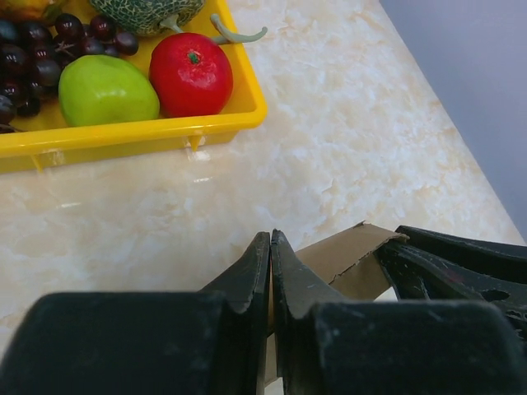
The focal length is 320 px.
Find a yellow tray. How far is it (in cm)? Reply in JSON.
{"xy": [50, 144], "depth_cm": 21.1}
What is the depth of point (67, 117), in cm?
23.9
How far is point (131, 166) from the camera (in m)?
0.289
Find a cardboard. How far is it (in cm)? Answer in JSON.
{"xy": [342, 259], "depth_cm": 16.2}
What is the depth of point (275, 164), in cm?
35.2
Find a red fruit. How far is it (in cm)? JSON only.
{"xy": [191, 72], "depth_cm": 26.6}
